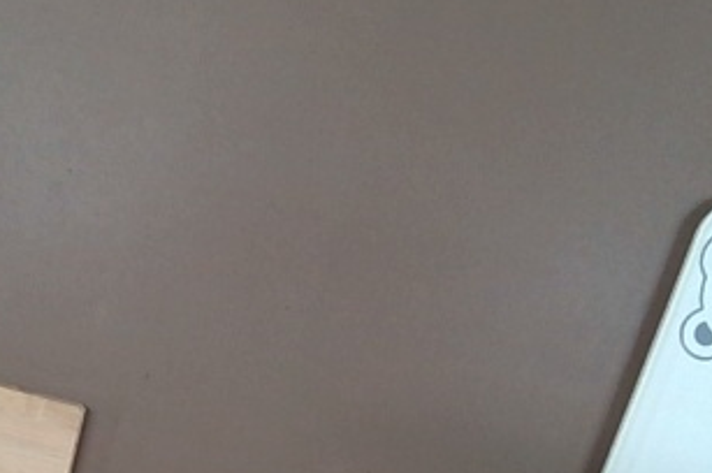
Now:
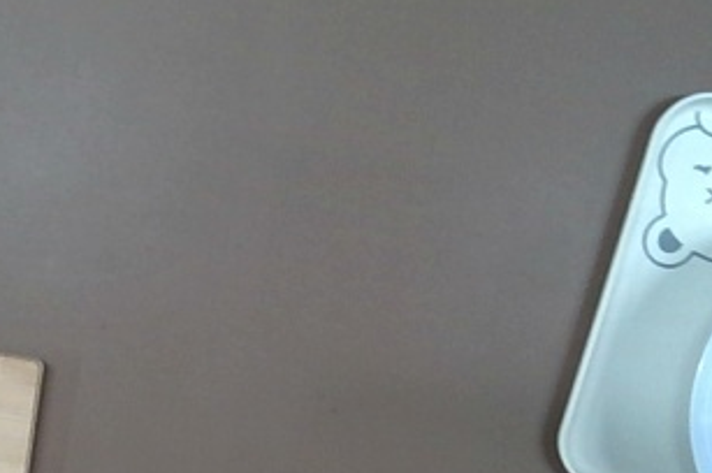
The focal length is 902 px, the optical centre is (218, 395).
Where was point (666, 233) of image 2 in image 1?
[703, 326]
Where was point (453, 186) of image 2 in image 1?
[501, 265]
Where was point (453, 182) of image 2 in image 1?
[501, 261]
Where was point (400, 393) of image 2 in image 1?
[434, 462]
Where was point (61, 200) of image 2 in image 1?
[116, 249]
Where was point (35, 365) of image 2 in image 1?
[78, 409]
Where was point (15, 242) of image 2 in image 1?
[67, 286]
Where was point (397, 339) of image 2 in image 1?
[435, 410]
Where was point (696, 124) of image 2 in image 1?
out of view
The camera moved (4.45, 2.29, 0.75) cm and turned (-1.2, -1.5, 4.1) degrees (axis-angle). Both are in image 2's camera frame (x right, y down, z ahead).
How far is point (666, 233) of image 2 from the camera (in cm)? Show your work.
Same point in image 1: (703, 326)
Lens distortion: small
With the camera's turn undone = (703, 326) rotated by (1.2, 1.5, -4.1) degrees = (728, 270)
Parallax in x = 728 - 666 = 62 px
Pixels from centre = 728 - 218 = 510 px
Depth = (focal length · move right - pixels from centre · move ahead) / parallax = (902 · 4.45 - 510 · 0.75) / 62 = (4013.9 - 382.5) / 62 = 3631.4 / 62 = 58.6 cm
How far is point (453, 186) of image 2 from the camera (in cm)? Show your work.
Same point in image 1: (501, 265)
Lens distortion: small
With the camera's turn undone = (501, 265) rotated by (1.2, 1.5, -4.1) degrees = (517, 223)
Parallax in x = 517 - 453 = 64 px
Pixels from centre = 517 - 218 = 299 px
Depth = (focal length · move right - pixels from centre · move ahead) / parallax = (902 · 4.45 - 299 · 0.75) / 64 = (4013.9 - 224.25) / 64 = 3789.65 / 64 = 59.2 cm
